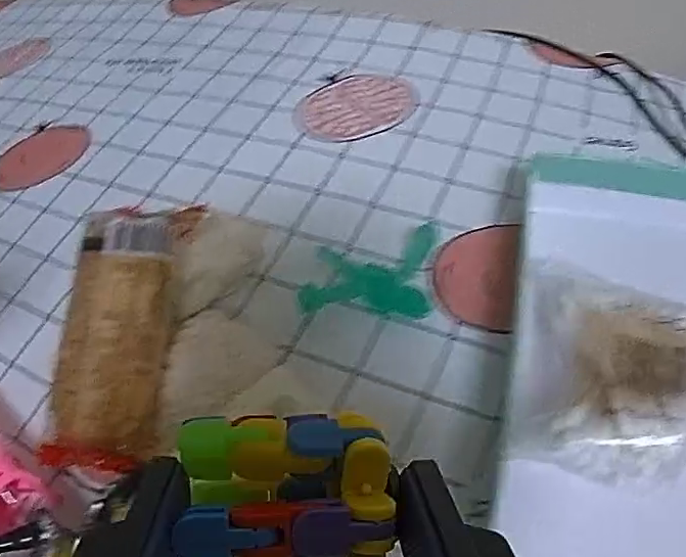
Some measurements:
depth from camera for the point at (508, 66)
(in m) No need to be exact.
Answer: approx. 0.37 meters
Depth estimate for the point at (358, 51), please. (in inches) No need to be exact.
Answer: approx. 15 inches
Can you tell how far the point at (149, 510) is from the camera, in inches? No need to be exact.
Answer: approx. 4 inches
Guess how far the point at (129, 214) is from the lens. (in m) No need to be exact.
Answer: approx. 0.21 meters
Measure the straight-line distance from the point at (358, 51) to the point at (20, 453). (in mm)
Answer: approx. 309 millimeters
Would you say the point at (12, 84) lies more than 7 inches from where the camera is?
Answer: yes
